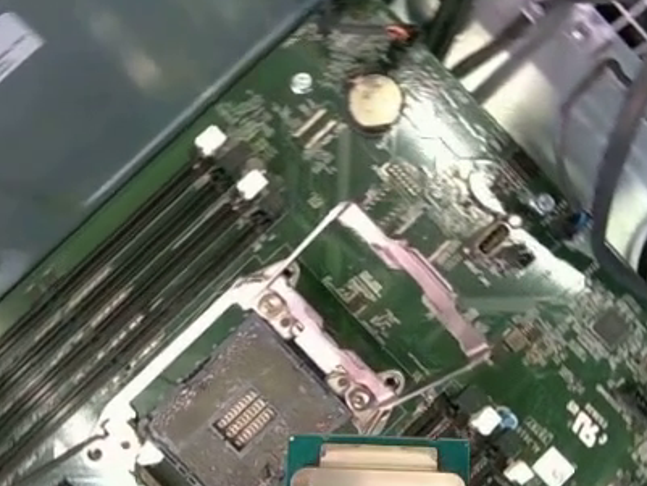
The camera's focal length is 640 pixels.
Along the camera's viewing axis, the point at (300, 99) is 0.240 metres out.
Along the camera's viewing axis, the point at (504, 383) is 0.236 metres out.
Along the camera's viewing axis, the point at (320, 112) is 0.240 metres out.
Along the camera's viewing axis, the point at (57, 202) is 0.206 metres out.
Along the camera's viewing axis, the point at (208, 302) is 0.232 metres out.
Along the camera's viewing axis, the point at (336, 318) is 0.235 metres out.
